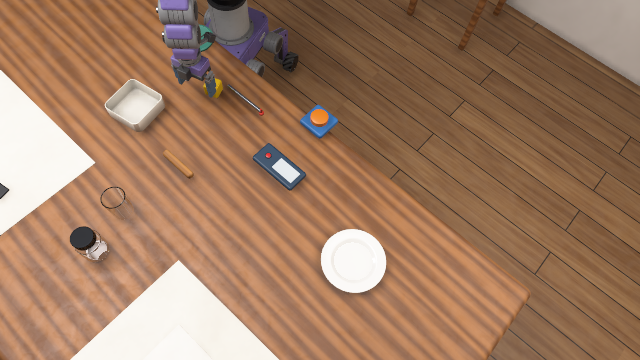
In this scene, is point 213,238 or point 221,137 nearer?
point 213,238

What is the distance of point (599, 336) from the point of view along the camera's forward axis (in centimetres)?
200.8

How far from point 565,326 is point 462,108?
1.130 metres

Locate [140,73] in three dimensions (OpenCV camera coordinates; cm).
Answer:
(-58.5, -34.7, 156.4)

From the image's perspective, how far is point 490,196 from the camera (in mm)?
2268

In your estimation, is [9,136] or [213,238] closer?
[213,238]

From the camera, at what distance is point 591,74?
2634 millimetres

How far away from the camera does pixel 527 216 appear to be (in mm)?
2233

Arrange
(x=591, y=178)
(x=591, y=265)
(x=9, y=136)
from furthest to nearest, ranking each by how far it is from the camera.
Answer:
1. (x=591, y=178)
2. (x=591, y=265)
3. (x=9, y=136)

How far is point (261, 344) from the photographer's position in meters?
1.212

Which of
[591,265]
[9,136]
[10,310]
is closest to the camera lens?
[10,310]

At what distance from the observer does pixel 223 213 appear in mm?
1366

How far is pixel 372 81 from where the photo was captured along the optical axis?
99.54 inches

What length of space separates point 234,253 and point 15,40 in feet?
3.478

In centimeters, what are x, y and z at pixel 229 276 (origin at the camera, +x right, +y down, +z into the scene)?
(-24.3, 25.9, 128.7)

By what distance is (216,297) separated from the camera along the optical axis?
4.129ft

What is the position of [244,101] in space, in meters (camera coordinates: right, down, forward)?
(-0.242, -0.252, 1.538)

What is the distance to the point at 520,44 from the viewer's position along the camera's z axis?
270.2 centimetres

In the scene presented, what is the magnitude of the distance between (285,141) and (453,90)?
1.374 metres

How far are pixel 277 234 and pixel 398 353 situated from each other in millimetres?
449

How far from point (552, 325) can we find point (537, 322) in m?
0.063

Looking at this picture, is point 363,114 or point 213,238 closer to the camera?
point 213,238

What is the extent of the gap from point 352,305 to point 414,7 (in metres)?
1.976
